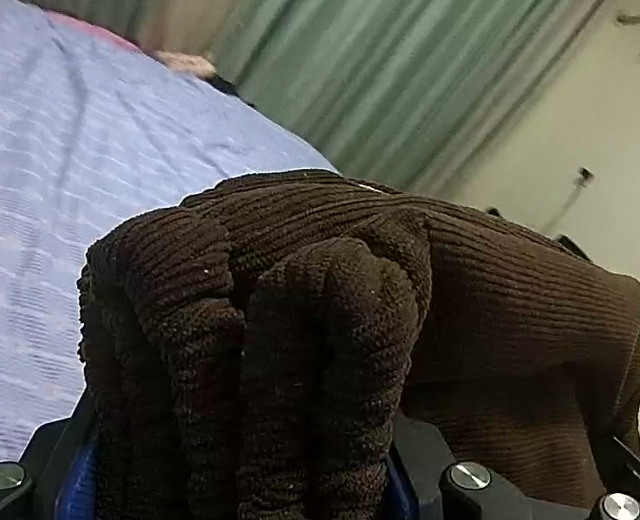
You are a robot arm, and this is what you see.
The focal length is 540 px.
From where the camera stands, is the surface at 140,88 or the surface at 491,144 closer? the surface at 140,88
Length of the straight line joining the surface at 189,516 and the surface at 185,97? I need it in metres. 1.43 m
Measure how far the surface at 101,348 and the surface at 491,144 are from each other. I need it in metres. 3.06 m
Which one is less deep in the scene, the surface at 185,97 or the surface at 95,80? the surface at 95,80
What is the true 3D distance from the surface at 95,80 to the surface at 140,88? I need it in metres. 0.15 m
So which is further, the surface at 189,516 or the surface at 329,29? the surface at 329,29
How much distance separates the camera from the surface at 101,348? I need it in metres. 0.09 m
